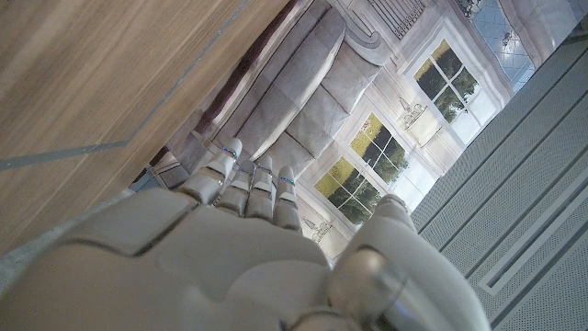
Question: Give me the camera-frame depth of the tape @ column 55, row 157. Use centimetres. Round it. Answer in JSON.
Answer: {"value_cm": 26}

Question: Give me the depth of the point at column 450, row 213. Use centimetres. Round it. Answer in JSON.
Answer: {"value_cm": 148}

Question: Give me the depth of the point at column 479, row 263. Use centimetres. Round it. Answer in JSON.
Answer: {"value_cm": 120}

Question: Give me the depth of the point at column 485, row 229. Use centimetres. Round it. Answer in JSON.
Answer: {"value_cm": 129}

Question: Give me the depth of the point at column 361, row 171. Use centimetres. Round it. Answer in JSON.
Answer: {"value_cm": 76}

